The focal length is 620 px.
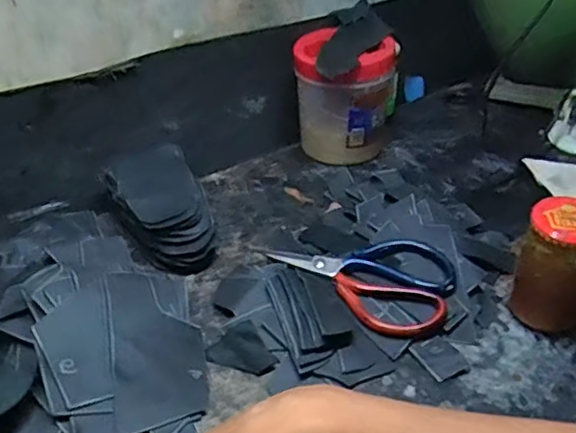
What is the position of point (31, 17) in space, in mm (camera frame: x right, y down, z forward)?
(-257, -199, 619)

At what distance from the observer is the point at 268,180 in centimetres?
76.0

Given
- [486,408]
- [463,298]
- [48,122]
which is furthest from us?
[48,122]

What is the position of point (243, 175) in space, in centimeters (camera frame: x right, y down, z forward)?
(-5.5, -5.1, 77.1)

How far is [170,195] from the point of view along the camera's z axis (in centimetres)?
63.3

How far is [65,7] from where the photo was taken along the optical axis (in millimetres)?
632

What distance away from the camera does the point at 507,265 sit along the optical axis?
0.613 metres

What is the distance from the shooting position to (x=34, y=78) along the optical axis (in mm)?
638

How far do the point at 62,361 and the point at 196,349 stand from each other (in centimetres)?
10.4

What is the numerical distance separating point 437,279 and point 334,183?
0.664 ft

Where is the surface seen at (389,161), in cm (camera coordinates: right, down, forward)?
(13.0, -7.1, 79.5)

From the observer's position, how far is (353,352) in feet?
1.718

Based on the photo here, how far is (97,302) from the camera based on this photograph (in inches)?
19.79

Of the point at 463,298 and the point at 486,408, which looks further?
the point at 463,298

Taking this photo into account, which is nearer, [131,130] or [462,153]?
[131,130]

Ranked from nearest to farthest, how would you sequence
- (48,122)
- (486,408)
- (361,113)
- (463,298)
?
(486,408) → (463,298) → (48,122) → (361,113)

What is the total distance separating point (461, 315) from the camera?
1.825ft

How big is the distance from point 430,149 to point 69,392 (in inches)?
21.58

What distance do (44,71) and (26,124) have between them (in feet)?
0.194

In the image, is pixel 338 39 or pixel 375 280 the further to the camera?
pixel 338 39

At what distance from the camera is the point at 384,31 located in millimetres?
767

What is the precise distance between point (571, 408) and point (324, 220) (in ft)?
1.011

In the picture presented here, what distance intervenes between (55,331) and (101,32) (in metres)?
0.340
